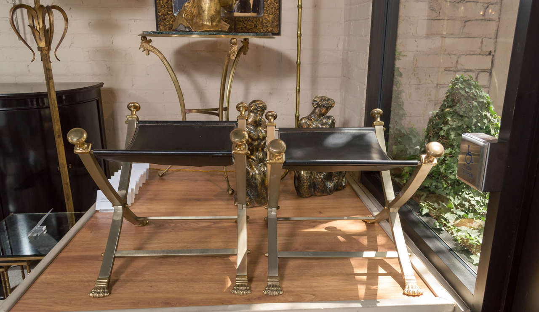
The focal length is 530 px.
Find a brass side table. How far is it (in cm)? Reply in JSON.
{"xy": [224, 76], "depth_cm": 254.6}
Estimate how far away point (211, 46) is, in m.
3.007
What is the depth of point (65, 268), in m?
1.747
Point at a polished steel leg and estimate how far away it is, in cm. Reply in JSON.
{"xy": [241, 198], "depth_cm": 177.5}
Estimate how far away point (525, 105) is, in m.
1.370
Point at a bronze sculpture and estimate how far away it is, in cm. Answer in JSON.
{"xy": [257, 154], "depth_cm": 223.3}
